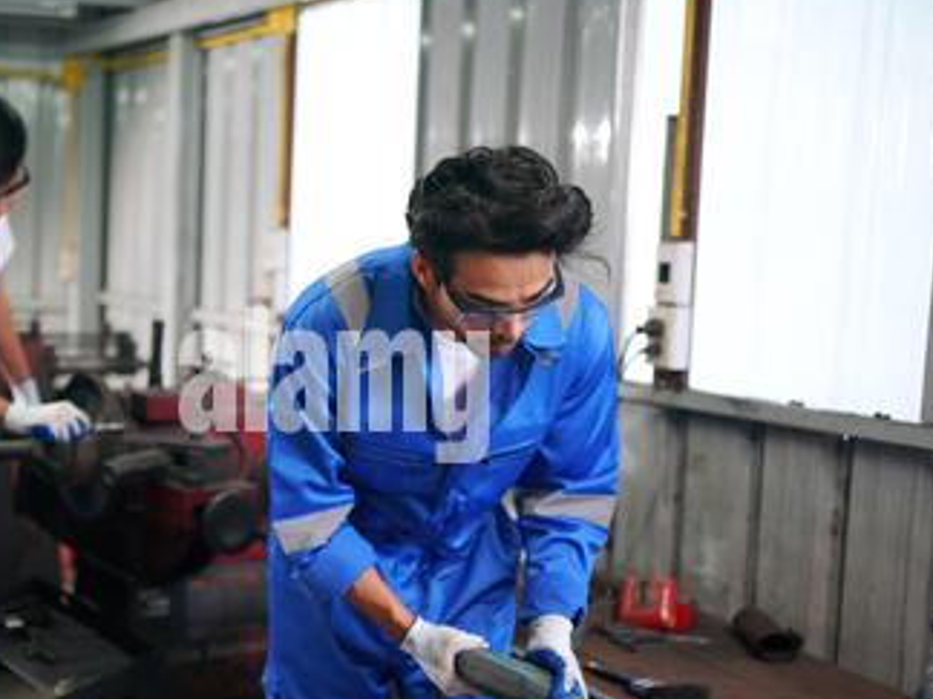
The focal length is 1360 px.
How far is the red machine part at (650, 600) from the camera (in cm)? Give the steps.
Edges: (615, 605), (693, 605)
Physical size ~ 14.7 cm
Apparent size = 693 - 615 = 78 px
Distance = focal length * physical size / apparent size = 1360 * 14.7 / 78 = 256.3 cm
